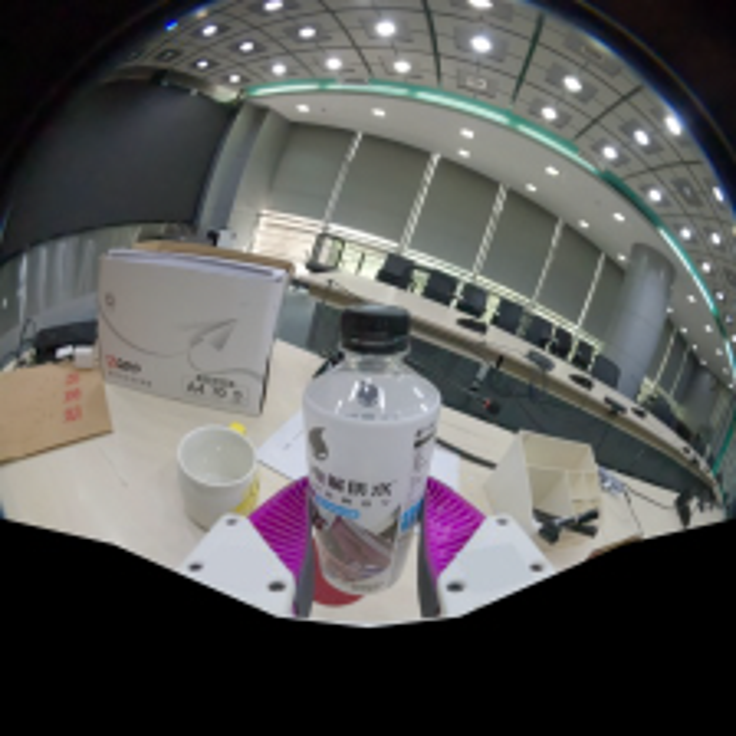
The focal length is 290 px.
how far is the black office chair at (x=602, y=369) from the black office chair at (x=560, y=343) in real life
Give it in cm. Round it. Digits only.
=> 255
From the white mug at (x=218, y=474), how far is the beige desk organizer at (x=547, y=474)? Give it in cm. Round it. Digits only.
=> 47
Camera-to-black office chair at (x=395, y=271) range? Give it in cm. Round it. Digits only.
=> 437
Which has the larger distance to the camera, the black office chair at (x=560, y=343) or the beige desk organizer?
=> black office chair
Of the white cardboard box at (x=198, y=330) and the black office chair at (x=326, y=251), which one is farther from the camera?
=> black office chair
